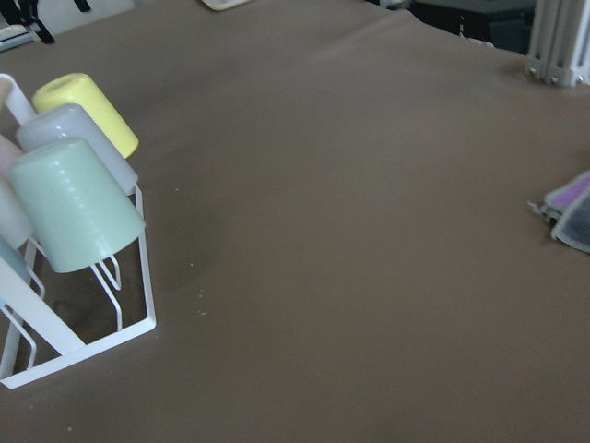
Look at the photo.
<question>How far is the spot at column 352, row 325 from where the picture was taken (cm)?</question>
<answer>Around 33 cm.</answer>
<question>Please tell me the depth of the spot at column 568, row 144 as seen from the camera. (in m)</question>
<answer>Approximately 0.43 m.</answer>
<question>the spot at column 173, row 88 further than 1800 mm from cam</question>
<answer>no</answer>
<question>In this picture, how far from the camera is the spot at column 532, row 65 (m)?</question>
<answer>It's roughly 0.52 m from the lens.</answer>
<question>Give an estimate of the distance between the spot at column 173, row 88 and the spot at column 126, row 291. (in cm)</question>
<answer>~47 cm</answer>
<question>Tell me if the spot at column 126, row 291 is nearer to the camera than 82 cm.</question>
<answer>yes</answer>
